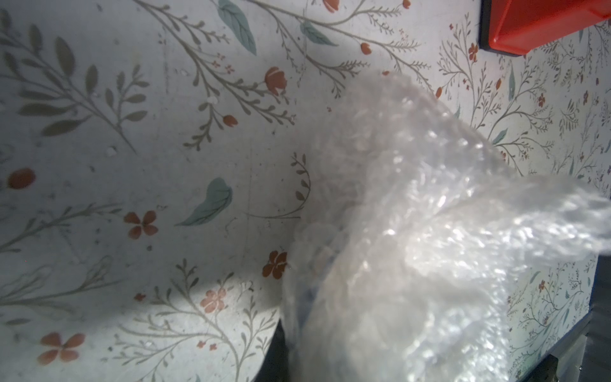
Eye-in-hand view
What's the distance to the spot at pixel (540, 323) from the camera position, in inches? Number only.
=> 13
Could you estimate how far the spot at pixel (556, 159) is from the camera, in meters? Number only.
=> 0.27
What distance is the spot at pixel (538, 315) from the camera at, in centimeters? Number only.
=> 32
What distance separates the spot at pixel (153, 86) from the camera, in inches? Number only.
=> 4
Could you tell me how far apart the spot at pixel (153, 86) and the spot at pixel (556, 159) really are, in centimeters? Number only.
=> 43
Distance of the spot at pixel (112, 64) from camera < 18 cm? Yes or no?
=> Yes
